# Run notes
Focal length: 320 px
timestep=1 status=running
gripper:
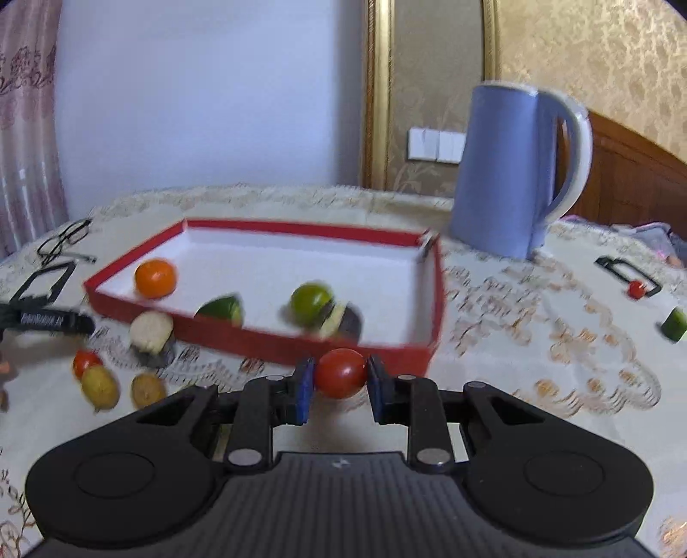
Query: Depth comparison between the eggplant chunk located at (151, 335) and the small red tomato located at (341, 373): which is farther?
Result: eggplant chunk
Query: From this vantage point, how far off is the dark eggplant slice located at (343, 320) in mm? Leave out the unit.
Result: 217
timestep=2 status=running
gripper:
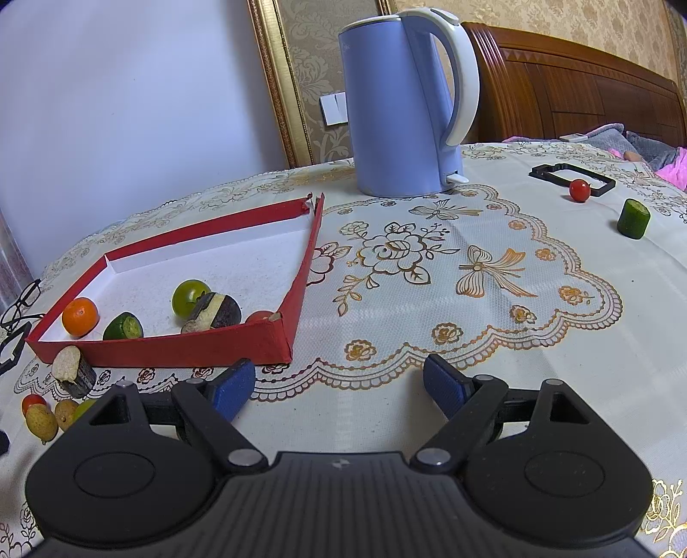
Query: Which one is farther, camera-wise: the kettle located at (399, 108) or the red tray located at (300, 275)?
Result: kettle
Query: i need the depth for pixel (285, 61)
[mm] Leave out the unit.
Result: 692
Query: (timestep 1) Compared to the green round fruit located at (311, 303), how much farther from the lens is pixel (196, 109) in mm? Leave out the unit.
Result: 604
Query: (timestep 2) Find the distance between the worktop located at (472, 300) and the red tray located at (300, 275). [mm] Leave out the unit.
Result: 112
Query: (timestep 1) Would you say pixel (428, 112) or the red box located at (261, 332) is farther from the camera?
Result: pixel (428, 112)
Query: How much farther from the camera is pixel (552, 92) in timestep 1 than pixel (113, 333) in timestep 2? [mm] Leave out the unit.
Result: 60
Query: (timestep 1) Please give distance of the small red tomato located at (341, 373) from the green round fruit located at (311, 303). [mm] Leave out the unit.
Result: 113
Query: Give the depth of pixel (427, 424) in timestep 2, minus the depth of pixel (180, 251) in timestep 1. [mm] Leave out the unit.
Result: -238
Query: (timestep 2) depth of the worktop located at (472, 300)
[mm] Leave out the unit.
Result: 197
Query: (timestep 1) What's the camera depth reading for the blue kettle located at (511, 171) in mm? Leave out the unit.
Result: 334
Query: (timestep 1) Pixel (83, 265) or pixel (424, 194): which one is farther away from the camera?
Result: pixel (424, 194)
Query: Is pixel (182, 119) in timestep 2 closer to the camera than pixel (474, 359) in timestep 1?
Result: Nope.
